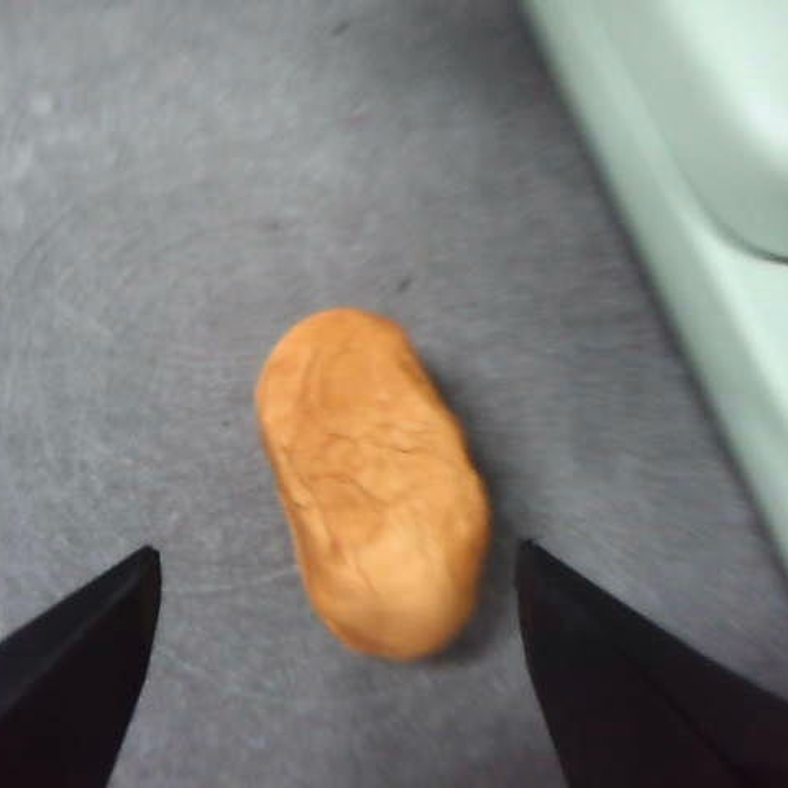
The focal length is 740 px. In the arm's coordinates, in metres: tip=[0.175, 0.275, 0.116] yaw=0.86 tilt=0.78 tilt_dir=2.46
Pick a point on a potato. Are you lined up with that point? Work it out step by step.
Potato: at (383, 499)
Spot straight below the gripper: (346, 608)
Error right in the image ≈ 0.009 m
Error up in the image ≈ 0.023 m
Image right, in the arm's axes = (cos(yaw), sin(yaw)) = (cos(0.86), sin(0.86)) = (0.652, 0.758)
Image up, in the arm's axes = (-sin(yaw), cos(yaw)) = (-0.758, 0.652)
Move = error right · image right + error up · image up = 0.009 · (0.652, 0.758) + 0.023 · (-0.758, 0.652) = (-0.012, 0.022) m
New position = tip + move = (0.175, 0.275) + (-0.012, 0.022) = (0.163, 0.297) m
Length of the move = √((-0.012)² + 0.022²) = 0.025 m
Lined up (within 0.02 m)? 0.025 ≥ 0.02, so no
